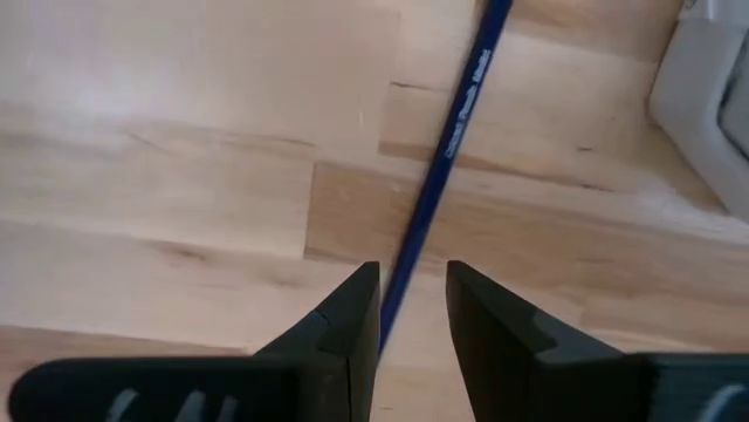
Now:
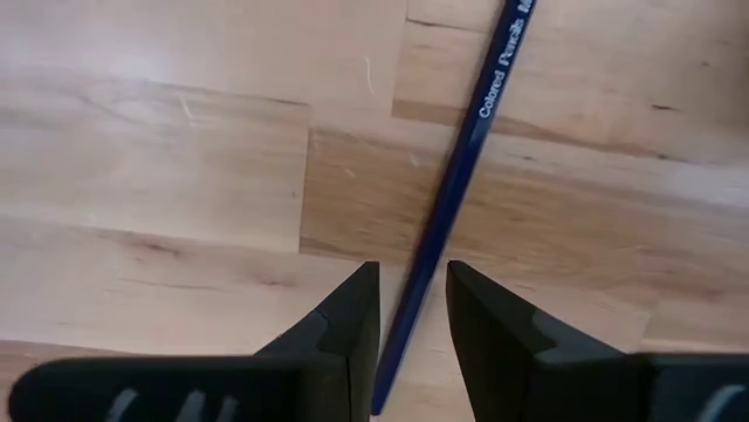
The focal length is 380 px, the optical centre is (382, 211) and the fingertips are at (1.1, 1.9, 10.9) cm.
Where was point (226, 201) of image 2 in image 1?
[244, 216]
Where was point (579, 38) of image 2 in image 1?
[520, 98]
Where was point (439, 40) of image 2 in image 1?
[413, 97]
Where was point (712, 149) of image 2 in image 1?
[622, 181]
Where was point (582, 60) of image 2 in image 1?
[523, 114]
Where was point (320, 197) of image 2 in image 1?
[321, 215]
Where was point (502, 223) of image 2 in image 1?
[464, 236]
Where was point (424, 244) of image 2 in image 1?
[403, 252]
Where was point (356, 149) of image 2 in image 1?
[350, 178]
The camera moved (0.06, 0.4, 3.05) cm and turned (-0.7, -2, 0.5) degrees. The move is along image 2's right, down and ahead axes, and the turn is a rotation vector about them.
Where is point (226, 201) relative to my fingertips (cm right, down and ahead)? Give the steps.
In image 1: (244, 216)
Lens distortion: small
Corrected for the turn = (244, 216) rotated by (0.7, 2, -0.5) degrees = (259, 212)
Parallax in x = 259 - 226 = 33 px
Pixels from centre = 259 - 382 = -123 px
Depth = (focal length * move right - pixels from centre * move ahead) / parallax = (380 * 0.06 - (-123) * 3.05) / 33 = (22.8 - (-375.15)) / 33 = 397.95 / 33 = 12.1 cm
Right of the camera = (x - centre x) * depth / focal length = (226 - 382) * 12.1 / 380 = -5.0 cm
Down from the camera = (y - centre y) * depth / focal length = (201 - 211) * 12.1 / 380 = -0.3 cm
Offset = (right, down, depth) - fingertips = (-5.0, -0.3, 12.1) - (1.1, 1.9, 10.9) = (-6.1, -2.2, 1.2) cm
Between the fingers? no
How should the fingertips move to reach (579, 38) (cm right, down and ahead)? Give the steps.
In image 1: (520, 98)
Lens distortion: small
Corrected for the turn = (520, 98) rotated by (0.7, 2, -0.5) degrees = (535, 90)
Parallax in y = 90 - 38 = 52 px
Pixels from centre = 90 - 211 = -121 px
Depth = (focal length * move down - pixels from centre * move ahead) / parallax = (380 * 0.4 - (-121) * 3.05) / 52 = (152 - (-369.05)) / 52 = 521.05 / 52 = 10.0 cm
Right of the camera = (x - centre x) * depth / focal length = (579 - 382) * 10.0 / 380 = 5.2 cm
Down from the camera = (y - centre y) * depth / focal length = (38 - 211) * 10.0 / 380 = -4.6 cm
Offset = (right, down, depth) - fingertips = (5.2, -4.6, 10.0) - (1.1, 1.9, 10.9) = (4.1, -6.5, -0.9) cm
Between the fingers? no
